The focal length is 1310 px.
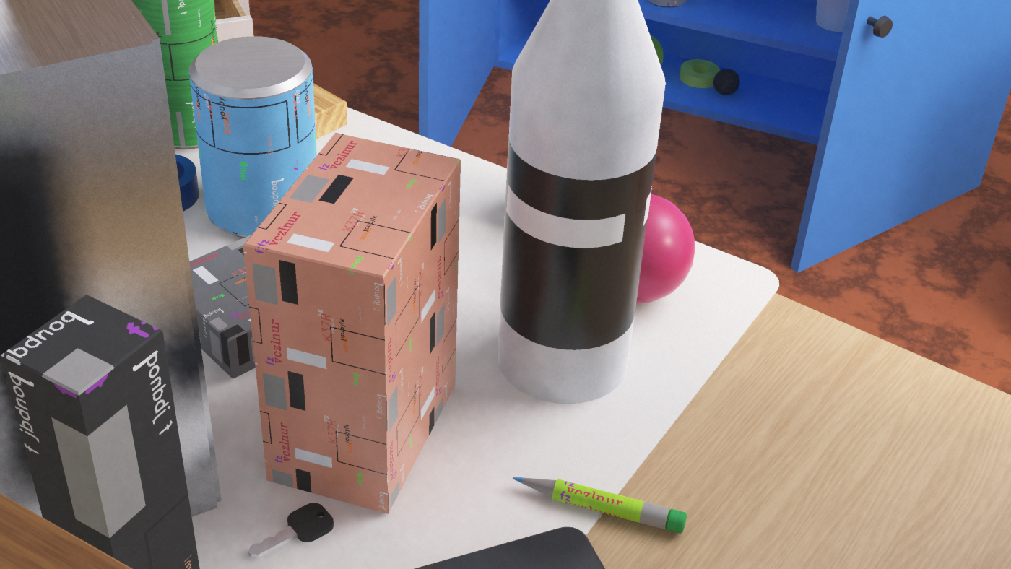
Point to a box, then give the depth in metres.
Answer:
[355,318], 0.590 metres

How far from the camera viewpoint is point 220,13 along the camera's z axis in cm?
205.3

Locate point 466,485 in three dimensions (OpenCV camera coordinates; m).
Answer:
(-0.020, 0.105, 0.682)

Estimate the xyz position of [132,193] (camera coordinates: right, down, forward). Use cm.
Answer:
(-15.2, -3.7, 53.5)

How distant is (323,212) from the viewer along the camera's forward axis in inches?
23.85

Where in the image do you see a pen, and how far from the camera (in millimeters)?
[609,503], 664 millimeters

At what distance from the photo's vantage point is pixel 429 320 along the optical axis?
0.66 metres

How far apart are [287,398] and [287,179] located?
0.22 metres

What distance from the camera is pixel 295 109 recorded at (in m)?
0.80

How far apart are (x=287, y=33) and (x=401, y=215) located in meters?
1.89

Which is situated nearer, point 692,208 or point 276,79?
point 276,79

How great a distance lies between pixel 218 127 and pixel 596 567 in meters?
0.35

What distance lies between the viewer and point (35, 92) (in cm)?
48.9

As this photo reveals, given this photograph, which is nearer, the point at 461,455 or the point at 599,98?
the point at 599,98

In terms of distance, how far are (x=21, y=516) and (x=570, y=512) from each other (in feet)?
1.09

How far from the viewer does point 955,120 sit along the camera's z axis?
1937mm

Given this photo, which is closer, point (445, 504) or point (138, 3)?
point (445, 504)

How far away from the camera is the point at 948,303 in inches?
73.22

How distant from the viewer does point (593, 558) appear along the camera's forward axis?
637mm
